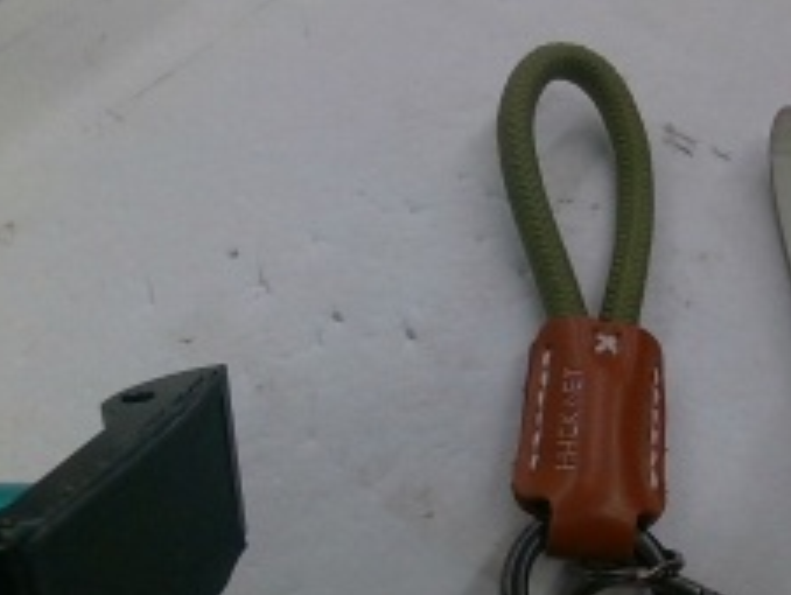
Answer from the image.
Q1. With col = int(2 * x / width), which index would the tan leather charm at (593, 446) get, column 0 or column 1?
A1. Column 1

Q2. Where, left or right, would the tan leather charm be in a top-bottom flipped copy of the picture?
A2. Right

